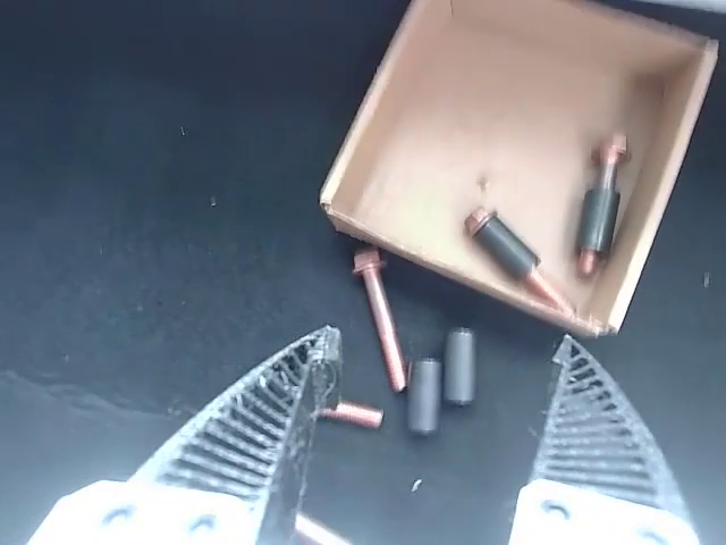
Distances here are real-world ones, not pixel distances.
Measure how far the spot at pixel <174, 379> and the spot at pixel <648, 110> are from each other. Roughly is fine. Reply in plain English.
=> The distance from the spot at pixel <174, 379> to the spot at pixel <648, 110> is 31 cm.
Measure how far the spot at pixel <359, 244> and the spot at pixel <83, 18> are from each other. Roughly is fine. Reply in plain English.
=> The distance from the spot at pixel <359, 244> to the spot at pixel <83, 18> is 26 cm.
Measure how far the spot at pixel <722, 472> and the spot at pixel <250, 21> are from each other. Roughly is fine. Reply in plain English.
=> The distance from the spot at pixel <722, 472> to the spot at pixel <250, 21> is 37 cm.
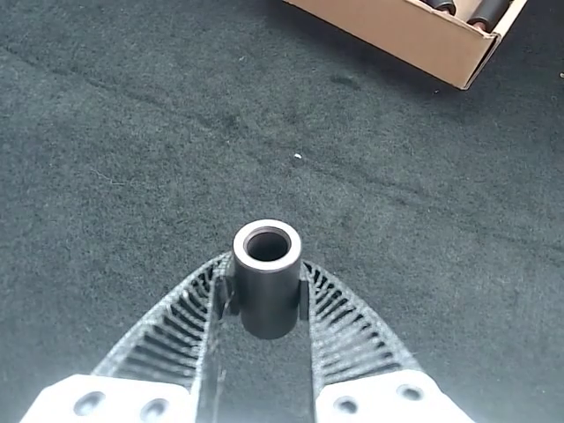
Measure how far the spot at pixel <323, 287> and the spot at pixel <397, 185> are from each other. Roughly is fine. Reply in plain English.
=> The distance from the spot at pixel <323, 287> to the spot at pixel <397, 185> is 12 cm.
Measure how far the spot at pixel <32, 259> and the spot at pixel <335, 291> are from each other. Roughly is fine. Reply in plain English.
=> The distance from the spot at pixel <32, 259> to the spot at pixel <335, 291> is 15 cm.
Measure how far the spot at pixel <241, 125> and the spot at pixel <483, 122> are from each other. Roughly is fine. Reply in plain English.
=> The distance from the spot at pixel <241, 125> to the spot at pixel <483, 122> is 14 cm.
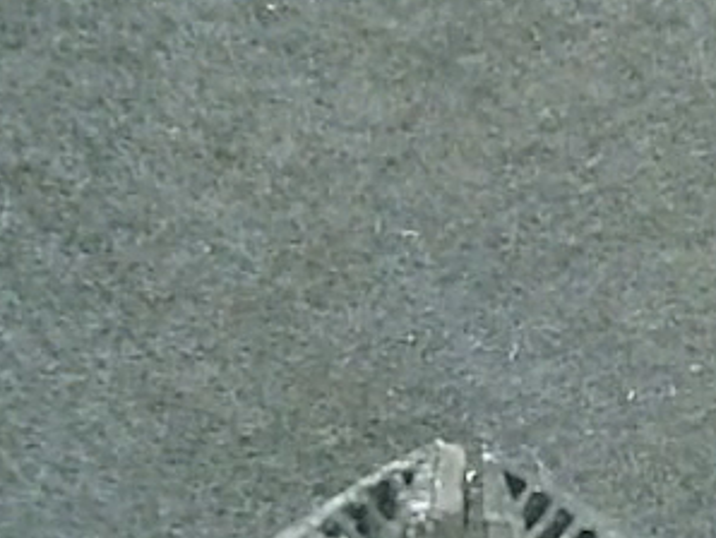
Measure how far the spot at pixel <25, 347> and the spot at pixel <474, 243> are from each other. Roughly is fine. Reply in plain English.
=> The distance from the spot at pixel <25, 347> to the spot at pixel <474, 243> is 6 cm.
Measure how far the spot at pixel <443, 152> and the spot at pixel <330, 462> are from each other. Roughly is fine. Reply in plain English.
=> The distance from the spot at pixel <443, 152> to the spot at pixel <330, 462> is 4 cm.
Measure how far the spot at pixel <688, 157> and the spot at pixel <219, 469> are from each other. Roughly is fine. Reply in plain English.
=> The distance from the spot at pixel <688, 157> to the spot at pixel <219, 469> is 8 cm.
